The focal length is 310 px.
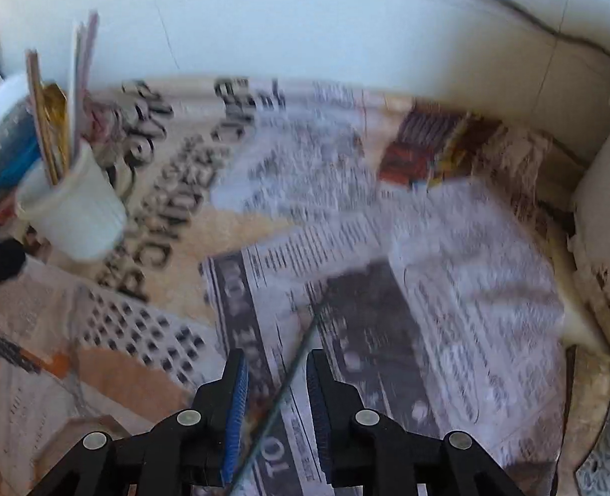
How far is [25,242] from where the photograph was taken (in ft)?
0.92

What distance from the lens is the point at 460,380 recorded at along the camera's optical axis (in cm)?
19.3

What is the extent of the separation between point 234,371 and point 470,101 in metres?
0.36

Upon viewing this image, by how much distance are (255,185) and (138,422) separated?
237 millimetres

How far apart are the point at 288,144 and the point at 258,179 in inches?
2.44

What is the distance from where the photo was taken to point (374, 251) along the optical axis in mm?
253

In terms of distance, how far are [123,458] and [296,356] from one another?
0.523ft

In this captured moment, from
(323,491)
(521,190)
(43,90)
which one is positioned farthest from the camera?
(521,190)

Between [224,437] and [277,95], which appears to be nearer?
[224,437]

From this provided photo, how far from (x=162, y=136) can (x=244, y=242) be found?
220 millimetres

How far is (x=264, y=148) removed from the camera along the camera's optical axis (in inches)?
12.94

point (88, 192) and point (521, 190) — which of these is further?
point (521, 190)

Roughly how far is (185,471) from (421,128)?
37.2cm

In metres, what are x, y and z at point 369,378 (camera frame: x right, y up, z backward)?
(0.046, -0.088, -0.196)

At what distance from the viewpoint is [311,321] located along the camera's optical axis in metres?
0.22

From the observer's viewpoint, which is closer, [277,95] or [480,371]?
[480,371]

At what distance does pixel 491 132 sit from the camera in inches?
11.69

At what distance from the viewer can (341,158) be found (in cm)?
31.6

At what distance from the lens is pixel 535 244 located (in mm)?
257

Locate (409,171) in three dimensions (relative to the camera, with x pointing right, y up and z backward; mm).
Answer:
(109, 81, -305)

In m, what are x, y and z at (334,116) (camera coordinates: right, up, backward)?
(0.037, 0.158, -0.348)

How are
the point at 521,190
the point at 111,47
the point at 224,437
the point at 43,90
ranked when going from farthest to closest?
the point at 111,47
the point at 521,190
the point at 43,90
the point at 224,437

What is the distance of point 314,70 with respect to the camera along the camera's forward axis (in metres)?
0.32
